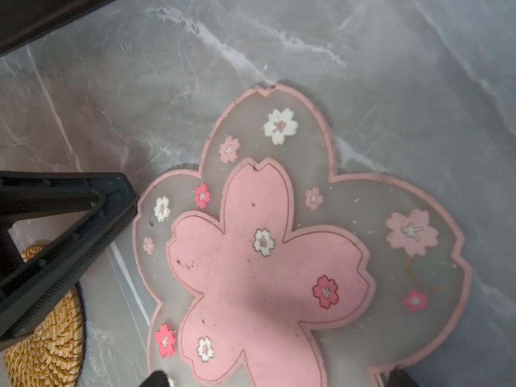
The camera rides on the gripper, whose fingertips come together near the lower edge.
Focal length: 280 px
### pointing line of jaws within 0.04m of the pink flower @ 413,236
Answer yes or no.
No.

### How far am I from the wooden coaster @ 44,360, measured at the fingertips? Round it.
The distance separating the wooden coaster @ 44,360 from the fingertips is 0.19m.

### Measured only along the gripper's pointing direction, how far away from the fingertips is the pink flower @ 413,236? Round it.
Looking down the gripper's axis, the fingertips are behind the pink flower @ 413,236 by 0.02m.

